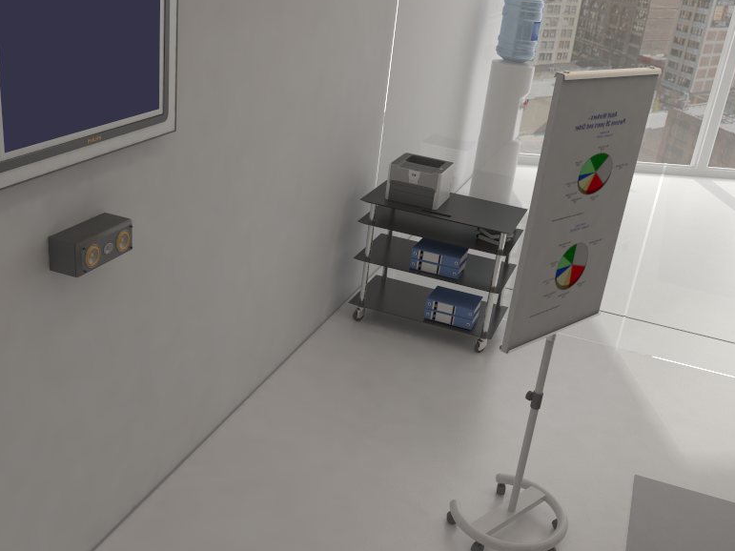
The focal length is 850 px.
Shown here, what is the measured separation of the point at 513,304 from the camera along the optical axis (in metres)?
3.17

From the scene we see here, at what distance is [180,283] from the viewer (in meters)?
3.66

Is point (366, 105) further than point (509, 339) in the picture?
Yes

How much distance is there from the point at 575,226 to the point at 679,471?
1933mm

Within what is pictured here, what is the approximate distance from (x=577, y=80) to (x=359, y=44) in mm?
2403

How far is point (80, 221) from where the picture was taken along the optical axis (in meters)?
2.90

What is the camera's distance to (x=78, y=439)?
319 cm

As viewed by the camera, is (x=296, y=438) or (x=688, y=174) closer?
(x=296, y=438)

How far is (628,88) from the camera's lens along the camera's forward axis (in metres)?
3.15

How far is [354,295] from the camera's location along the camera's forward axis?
608cm

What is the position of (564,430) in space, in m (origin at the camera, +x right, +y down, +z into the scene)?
(1.11, 0.87, 4.71)

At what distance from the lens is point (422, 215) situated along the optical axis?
566cm

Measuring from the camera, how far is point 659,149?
5.24 metres

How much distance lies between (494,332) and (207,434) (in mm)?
2068

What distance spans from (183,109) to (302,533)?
1.86 meters

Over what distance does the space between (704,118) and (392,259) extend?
6.91 ft

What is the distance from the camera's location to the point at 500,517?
377 centimetres

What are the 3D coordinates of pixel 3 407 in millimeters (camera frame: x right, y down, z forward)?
(-1169, 425, 2739)

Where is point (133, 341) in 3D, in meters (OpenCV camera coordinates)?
(-0.93, 0.27, 3.41)

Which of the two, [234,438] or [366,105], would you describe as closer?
[234,438]

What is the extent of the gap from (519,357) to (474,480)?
57.5 inches

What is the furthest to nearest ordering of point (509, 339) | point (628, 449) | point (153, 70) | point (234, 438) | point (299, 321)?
point (299, 321) > point (628, 449) > point (234, 438) > point (509, 339) > point (153, 70)

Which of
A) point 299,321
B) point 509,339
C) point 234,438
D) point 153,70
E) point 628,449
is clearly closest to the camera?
point 153,70
